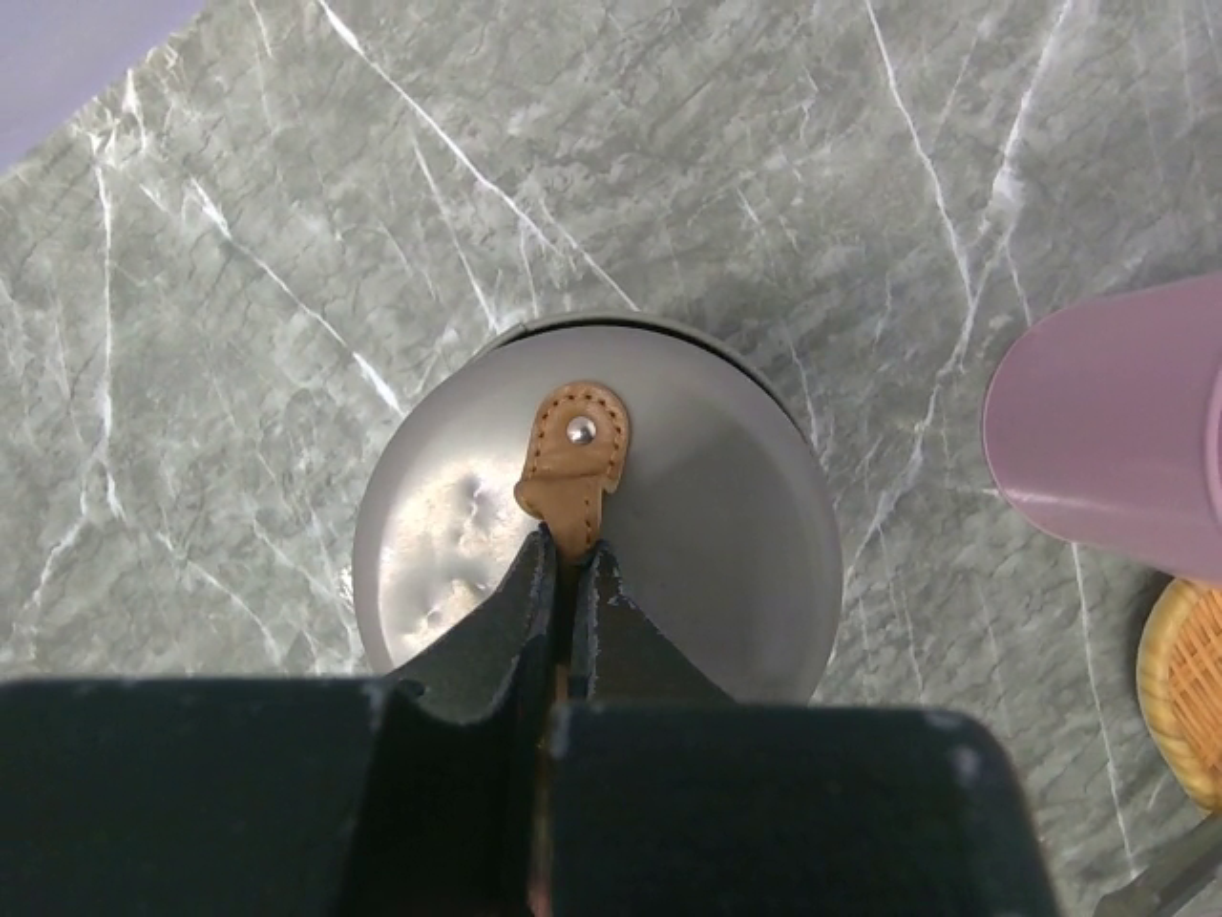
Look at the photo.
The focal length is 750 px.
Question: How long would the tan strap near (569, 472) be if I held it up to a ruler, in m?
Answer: ~0.032 metres

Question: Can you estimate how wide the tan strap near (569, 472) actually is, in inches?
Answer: ~0.7 inches

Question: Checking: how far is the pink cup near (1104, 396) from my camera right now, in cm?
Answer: ~23.0 centimetres

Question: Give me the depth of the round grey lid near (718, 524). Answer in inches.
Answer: ~6.0 inches

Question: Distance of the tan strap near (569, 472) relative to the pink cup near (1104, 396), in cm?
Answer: ~18.4 centimetres

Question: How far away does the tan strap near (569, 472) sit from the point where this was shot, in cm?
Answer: ~14.7 centimetres

